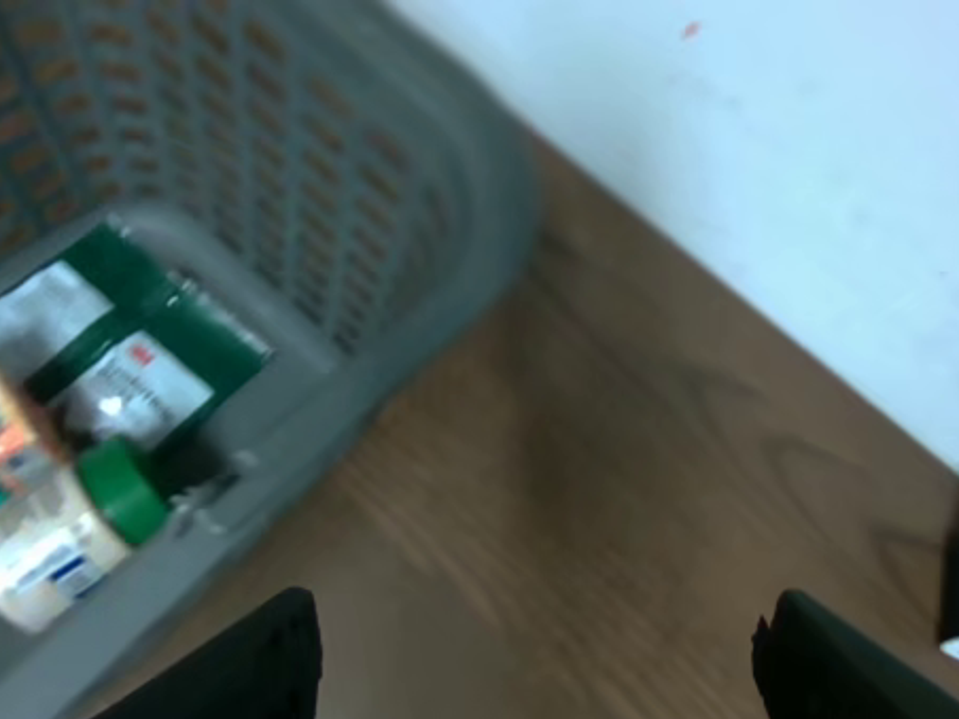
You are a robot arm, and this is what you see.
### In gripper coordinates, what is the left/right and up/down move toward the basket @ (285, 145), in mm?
Left: 121 mm and up: 30 mm.

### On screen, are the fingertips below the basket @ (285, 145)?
Yes.

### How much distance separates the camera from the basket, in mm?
330 mm.

